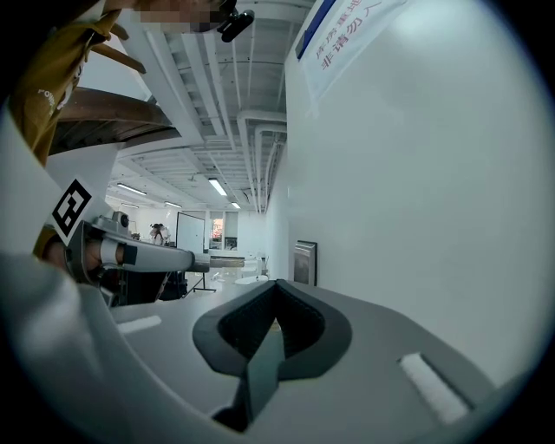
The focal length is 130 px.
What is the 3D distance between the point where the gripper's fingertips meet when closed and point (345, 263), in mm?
105

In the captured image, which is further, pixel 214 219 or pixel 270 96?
pixel 214 219

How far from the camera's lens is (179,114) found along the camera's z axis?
0.952 meters

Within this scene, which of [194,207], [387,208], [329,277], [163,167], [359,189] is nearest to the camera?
[387,208]

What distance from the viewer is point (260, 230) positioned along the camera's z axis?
4.278m

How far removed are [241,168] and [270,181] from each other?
67.7 centimetres

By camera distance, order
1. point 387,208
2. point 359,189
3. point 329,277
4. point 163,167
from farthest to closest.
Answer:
point 163,167, point 329,277, point 359,189, point 387,208

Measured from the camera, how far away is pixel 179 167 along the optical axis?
226.8cm

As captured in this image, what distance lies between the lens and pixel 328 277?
184mm

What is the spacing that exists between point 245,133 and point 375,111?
146.8cm

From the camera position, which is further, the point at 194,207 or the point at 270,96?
the point at 194,207

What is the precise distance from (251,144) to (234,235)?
3.263m

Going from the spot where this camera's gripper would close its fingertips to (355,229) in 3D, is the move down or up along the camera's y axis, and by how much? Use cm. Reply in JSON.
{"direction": "up", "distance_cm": 4.0}

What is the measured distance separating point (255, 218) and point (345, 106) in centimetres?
417.5

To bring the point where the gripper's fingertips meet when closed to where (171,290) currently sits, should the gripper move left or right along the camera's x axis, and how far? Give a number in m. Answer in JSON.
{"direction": "left", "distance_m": 1.648}

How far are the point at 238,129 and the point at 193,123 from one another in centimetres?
54.1

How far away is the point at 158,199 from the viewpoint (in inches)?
131.15

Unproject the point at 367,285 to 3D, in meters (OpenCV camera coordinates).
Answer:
(0.097, 0.073, 0.118)

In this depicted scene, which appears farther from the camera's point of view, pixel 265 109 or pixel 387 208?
pixel 265 109

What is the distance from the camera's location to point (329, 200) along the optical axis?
0.191 m

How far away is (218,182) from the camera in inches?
106.42

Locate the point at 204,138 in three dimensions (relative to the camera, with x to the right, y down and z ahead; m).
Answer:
(-0.970, -1.056, 1.431)

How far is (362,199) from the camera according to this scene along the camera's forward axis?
0.135m

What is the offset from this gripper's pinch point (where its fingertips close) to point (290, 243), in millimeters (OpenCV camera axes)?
(39, 9, 220)

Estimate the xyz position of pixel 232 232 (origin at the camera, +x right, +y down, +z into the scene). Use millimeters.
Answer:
(-1496, 462, 4178)

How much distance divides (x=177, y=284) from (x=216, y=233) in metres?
2.654

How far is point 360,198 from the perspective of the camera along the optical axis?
137 millimetres
